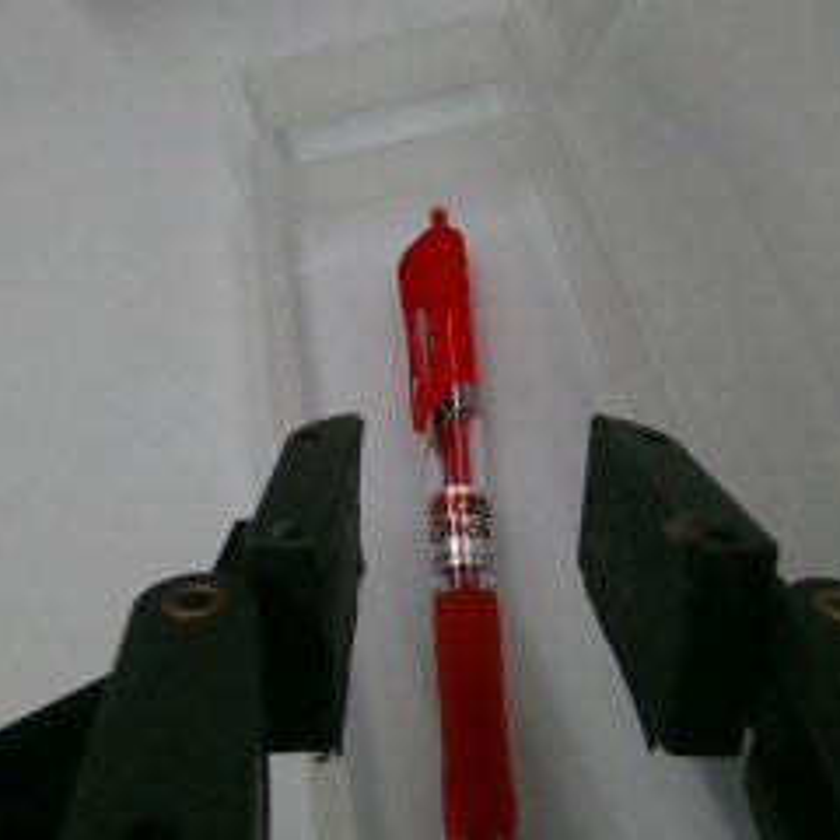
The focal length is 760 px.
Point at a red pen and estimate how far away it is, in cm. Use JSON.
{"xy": [477, 796], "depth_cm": 11.9}
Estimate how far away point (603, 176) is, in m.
0.193
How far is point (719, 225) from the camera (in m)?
0.180
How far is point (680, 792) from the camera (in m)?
0.123
